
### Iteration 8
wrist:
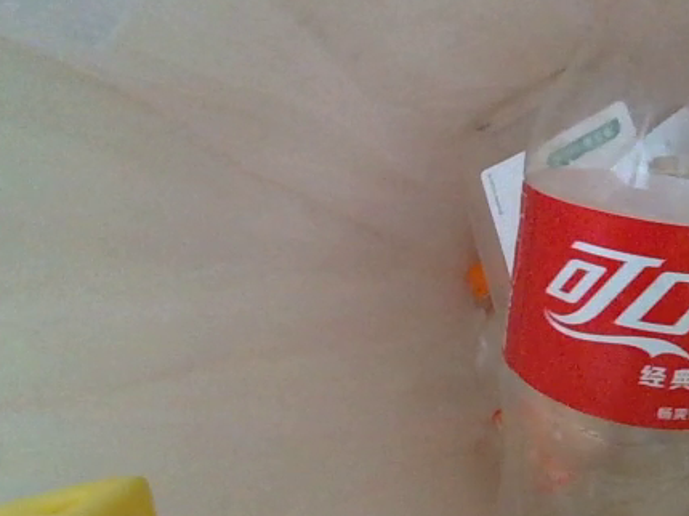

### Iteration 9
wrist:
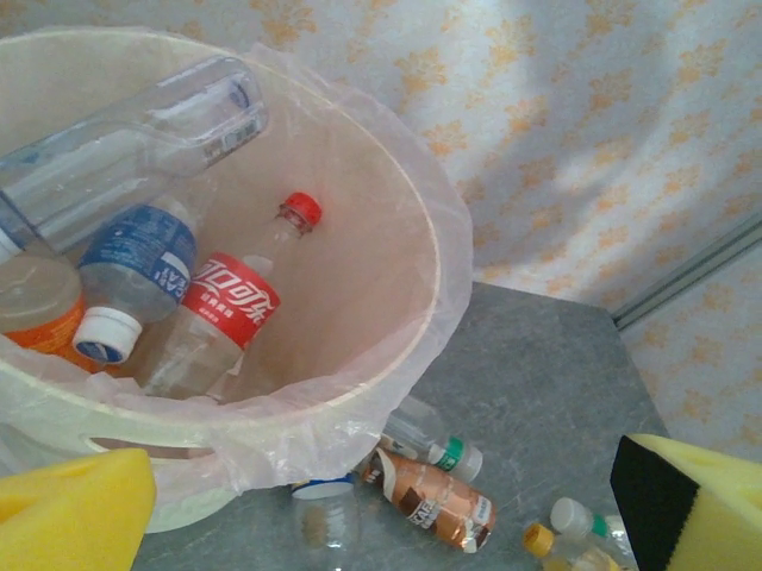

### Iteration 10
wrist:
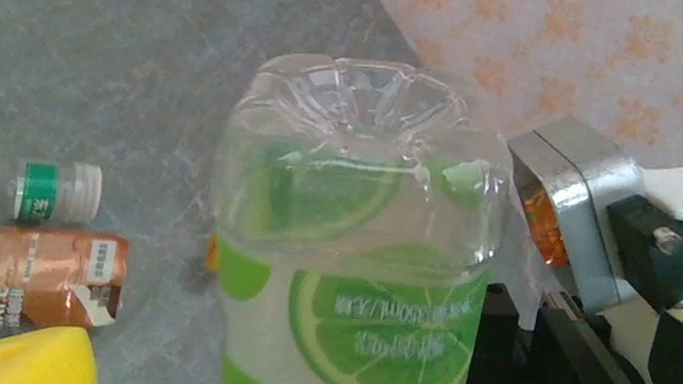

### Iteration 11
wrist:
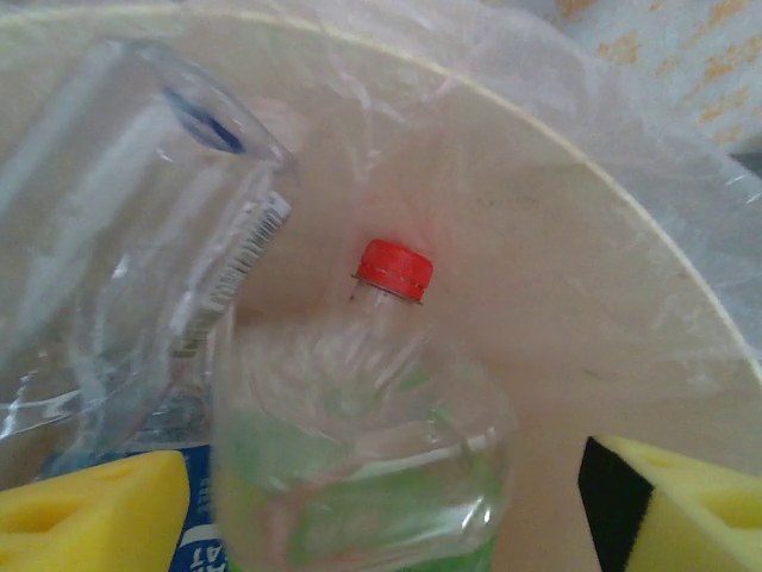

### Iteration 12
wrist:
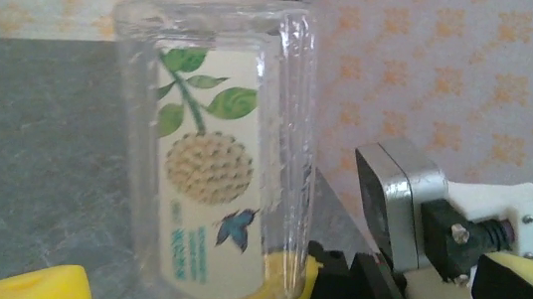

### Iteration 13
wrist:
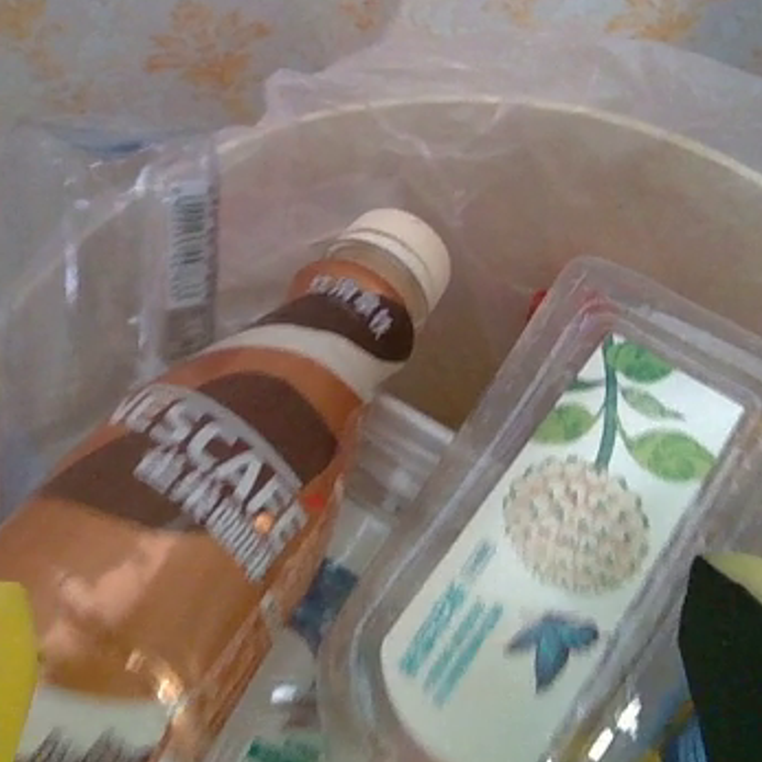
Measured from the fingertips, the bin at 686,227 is 17.0 cm away.
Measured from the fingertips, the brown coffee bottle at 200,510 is 6.7 cm away.
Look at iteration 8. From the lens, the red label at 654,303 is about 12.3 cm away.
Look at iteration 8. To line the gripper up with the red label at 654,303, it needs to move 4.2 cm to the right.
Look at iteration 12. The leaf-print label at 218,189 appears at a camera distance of 10.5 cm.
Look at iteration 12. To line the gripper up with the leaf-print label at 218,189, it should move 1.7 cm to the left and 1.2 cm up.
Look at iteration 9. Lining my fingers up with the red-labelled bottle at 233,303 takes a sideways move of 9.9 cm to the left.
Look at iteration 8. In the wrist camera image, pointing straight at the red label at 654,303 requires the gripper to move up.
